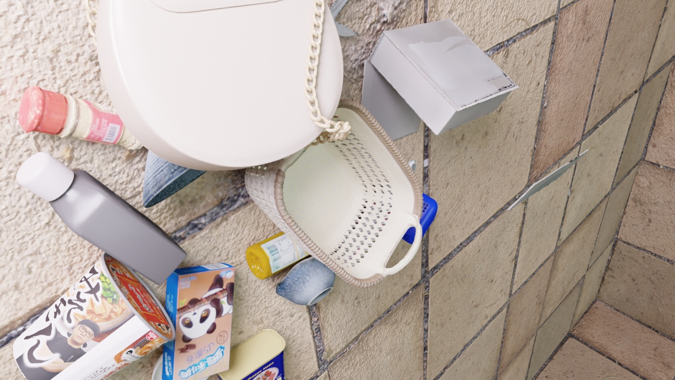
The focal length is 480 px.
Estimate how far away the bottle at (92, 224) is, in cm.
49.6
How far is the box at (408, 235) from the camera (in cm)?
83.3
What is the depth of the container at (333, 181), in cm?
65.2
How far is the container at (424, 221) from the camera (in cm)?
92.0
